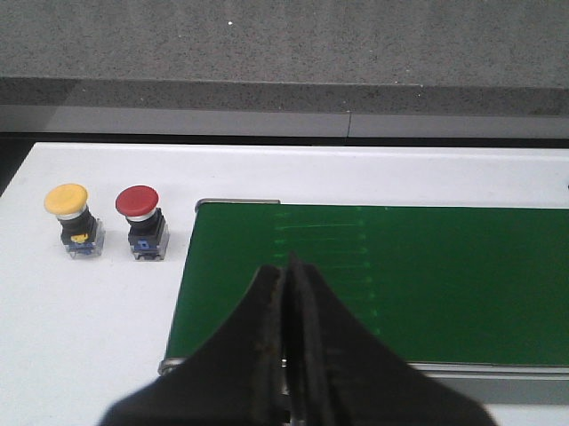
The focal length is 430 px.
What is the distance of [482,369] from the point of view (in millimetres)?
307

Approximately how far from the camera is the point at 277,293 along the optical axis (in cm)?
10.0

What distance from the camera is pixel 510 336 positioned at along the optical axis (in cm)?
31.9

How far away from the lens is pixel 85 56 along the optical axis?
0.544 m

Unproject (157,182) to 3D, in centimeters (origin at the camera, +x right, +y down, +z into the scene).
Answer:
(-15.4, -1.3, 52.7)

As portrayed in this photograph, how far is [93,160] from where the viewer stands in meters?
0.554

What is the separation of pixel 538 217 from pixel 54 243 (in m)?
0.477

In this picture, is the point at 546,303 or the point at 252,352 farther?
the point at 546,303

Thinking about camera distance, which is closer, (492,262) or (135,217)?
(492,262)

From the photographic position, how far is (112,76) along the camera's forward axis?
512 mm

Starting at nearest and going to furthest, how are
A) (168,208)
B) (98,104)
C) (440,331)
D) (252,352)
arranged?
(252,352) < (440,331) < (168,208) < (98,104)

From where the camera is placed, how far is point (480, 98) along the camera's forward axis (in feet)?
1.703

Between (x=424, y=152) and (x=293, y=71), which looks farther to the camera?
(x=424, y=152)

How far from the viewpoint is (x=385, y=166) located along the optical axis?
54.8cm

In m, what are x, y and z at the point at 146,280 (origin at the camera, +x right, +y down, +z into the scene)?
(-0.137, 0.086, 0.432)

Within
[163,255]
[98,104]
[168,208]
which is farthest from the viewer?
[98,104]

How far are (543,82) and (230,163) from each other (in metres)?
0.381

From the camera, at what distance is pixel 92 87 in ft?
1.704

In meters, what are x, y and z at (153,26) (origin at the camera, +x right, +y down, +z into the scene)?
(-0.182, -0.231, 0.605)

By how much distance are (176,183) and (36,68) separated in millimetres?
214

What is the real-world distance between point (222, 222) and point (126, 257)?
0.414 feet

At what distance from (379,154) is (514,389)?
308 mm

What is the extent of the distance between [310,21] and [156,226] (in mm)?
374
